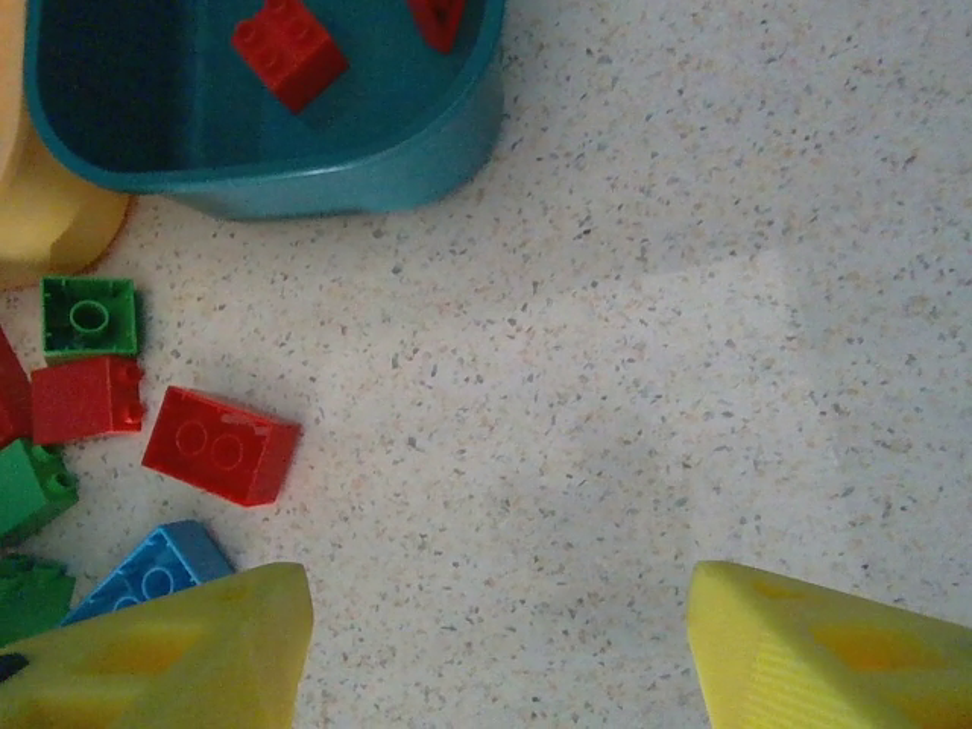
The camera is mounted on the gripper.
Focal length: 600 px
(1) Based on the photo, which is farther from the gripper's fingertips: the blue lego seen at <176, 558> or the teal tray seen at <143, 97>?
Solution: The teal tray
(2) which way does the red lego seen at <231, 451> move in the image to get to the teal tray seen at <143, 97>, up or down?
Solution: Up
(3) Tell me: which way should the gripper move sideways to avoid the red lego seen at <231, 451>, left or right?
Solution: Right
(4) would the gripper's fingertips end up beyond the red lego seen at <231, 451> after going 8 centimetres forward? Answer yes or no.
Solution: No
